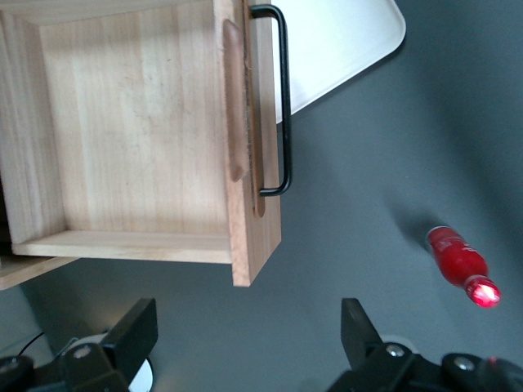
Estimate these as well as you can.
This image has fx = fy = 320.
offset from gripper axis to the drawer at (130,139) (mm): left: 160 and up: 93
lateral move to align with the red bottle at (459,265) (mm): right: 247
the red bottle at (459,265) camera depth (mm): 384
